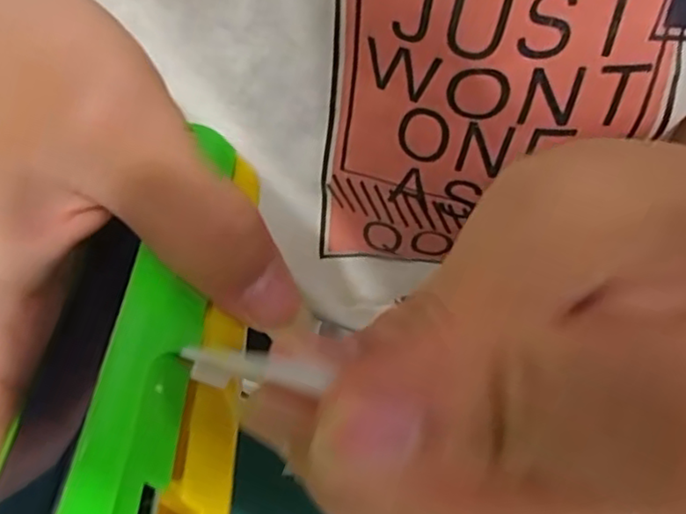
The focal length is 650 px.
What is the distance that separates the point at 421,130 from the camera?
21.7 centimetres

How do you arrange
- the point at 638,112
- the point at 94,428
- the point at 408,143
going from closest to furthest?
the point at 94,428
the point at 638,112
the point at 408,143

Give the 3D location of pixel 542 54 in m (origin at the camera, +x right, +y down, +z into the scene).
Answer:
(0.053, -0.054, 0.191)

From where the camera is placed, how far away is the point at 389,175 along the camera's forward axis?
0.240m

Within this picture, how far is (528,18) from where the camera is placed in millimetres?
182

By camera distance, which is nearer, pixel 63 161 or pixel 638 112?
pixel 63 161

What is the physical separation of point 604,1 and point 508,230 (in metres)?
0.103

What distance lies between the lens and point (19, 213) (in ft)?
0.388

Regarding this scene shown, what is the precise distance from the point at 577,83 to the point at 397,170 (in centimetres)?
6.3

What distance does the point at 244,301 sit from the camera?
13.0 centimetres

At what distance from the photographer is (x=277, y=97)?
0.736 ft

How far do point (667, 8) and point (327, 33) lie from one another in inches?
3.54

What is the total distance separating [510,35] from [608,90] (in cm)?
3.5

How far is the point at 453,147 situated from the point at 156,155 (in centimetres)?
12.1

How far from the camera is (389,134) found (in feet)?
0.738

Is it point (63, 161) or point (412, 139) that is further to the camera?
point (412, 139)

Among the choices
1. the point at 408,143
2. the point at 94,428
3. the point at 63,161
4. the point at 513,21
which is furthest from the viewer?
the point at 408,143

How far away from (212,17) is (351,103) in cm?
5.2

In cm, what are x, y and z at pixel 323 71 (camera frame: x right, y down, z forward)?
(-0.7, -5.9, 21.4)

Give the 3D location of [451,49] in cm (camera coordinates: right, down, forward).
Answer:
(2.9, -5.6, 18.8)

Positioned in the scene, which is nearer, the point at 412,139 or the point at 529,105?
the point at 529,105

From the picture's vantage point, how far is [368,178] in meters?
0.245

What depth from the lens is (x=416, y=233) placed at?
0.877 ft
